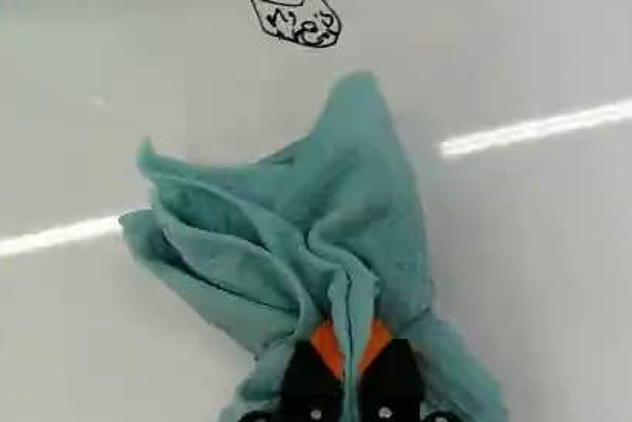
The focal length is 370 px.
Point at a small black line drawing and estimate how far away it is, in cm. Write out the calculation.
Pixel: (296, 11)
Opposite edges: (250, 0), (340, 20)
Size in the image = √((340 - 250)² + (20 - 0)²) = 92 px
Physical size ≈ 6.6 cm
Depth = focal length × physical size / size in the image = 370 × 6.6 / 92 = 26.5 cm
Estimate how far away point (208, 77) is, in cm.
24.7
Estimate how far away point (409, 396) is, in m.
0.117
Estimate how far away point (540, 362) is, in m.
0.206
